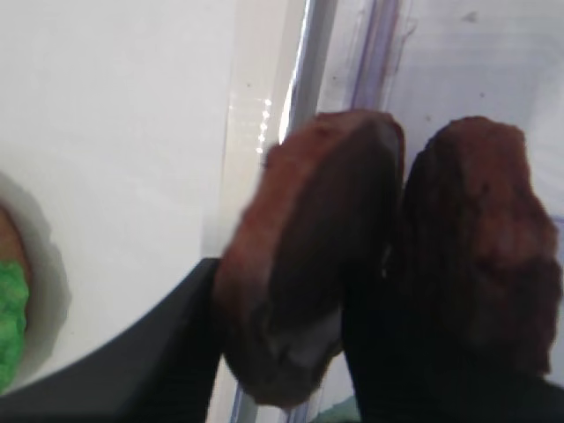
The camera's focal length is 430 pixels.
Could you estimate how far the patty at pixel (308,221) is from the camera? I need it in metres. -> 0.098 metres
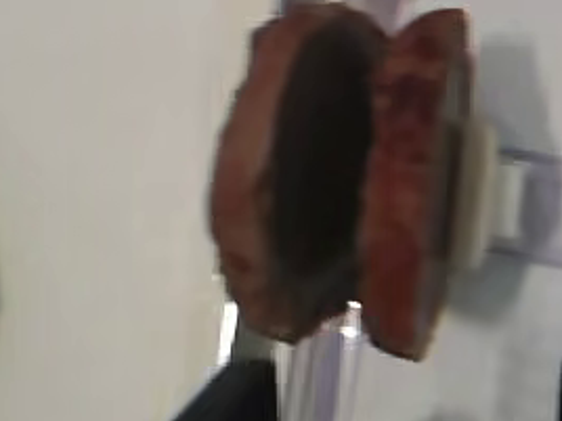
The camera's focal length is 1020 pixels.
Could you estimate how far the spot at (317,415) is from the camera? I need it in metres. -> 0.317 metres
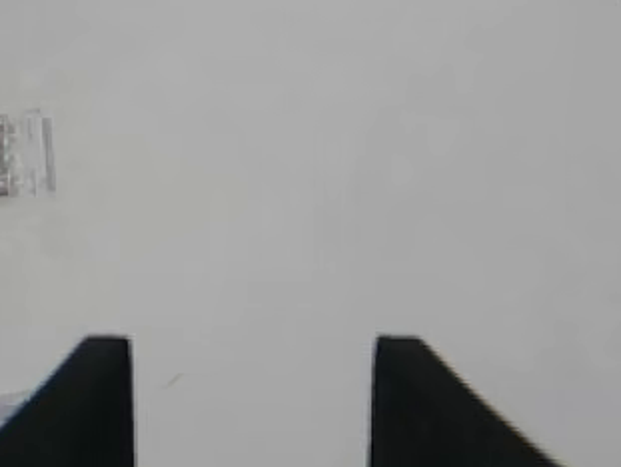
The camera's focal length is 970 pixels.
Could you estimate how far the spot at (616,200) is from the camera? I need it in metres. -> 0.395 metres
